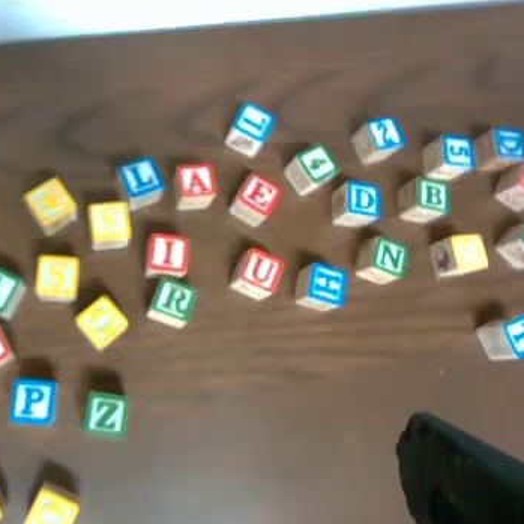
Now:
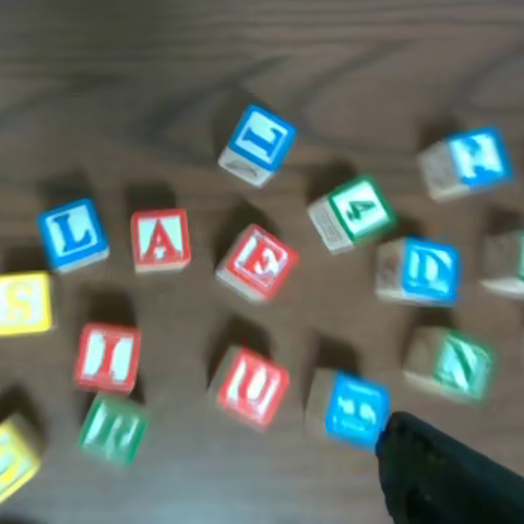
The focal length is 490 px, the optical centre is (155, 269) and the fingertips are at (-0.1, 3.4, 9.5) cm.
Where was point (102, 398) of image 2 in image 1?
[165, 280]
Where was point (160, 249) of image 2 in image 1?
[197, 187]
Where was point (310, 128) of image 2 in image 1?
[282, 121]
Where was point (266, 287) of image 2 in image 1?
[264, 210]
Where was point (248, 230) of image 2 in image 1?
[249, 177]
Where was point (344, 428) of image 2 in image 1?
[320, 296]
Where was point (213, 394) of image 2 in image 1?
[234, 283]
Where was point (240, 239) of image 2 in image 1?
[245, 182]
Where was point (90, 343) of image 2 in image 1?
[156, 244]
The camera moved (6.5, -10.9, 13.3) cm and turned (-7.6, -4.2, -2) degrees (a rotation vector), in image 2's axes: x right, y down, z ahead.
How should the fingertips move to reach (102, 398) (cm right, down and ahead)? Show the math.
In image 1: (165, 280)
Lens distortion: small
With the camera's turn undone = (165, 280) rotated by (7.6, 4.2, 2) degrees = (202, 216)
Disparity in y = 216 - 398 = -182 px
Pixels from centre = 216 - 269 = -53 px
Depth = (focal length * move down - pixels from centre * move ahead) / disparity = (490 * (-10.9) - (-53) * 13.3) / (-182) = (-5341 - (-704.9)) / (-182) = -4636.1 / (-182) = 25.5 cm
Right of the camera = (x - centre x) * depth / focal length = (102 - 155) * 25.5 / 490 = -2.8 cm
Down from the camera = (y - centre y) * depth / focal length = (398 - 269) * 25.5 / 490 = 6.7 cm
From the fingertips = (right, down, depth) - fingertips = (-2.8, 6.7, 25.5) - (-0.1, 3.4, 9.5) = (-2.7, 3.3, 16.0) cm
Is that point where the fingertips would close? no
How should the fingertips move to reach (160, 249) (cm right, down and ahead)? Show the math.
In image 1: (197, 187)
Lens distortion: small
With the camera's turn undone = (197, 187) rotated by (7.6, 4.2, 2) degrees = (240, 119)
Disparity in y = 119 - 249 = -130 px
Pixels from centre = 119 - 269 = -150 px
Depth = (focal length * move down - pixels from centre * move ahead) / disparity = (490 * (-10.9) - (-150) * 13.3) / (-130) = (-5341 - (-1995)) / (-130) = -3346 / (-130) = 25.7 cm
Right of the camera = (x - centre x) * depth / focal length = (160 - 155) * 25.7 / 490 = 0.3 cm
Down from the camera = (y - centre y) * depth / focal length = (249 - 269) * 25.7 / 490 = -1.0 cm
From the fingertips = (right, down, depth) - fingertips = (0.3, -1.0, 25.7) - (-0.1, 3.4, 9.5) = (0.4, -4.4, 16.2) cm
Is that point where the fingertips would close? no
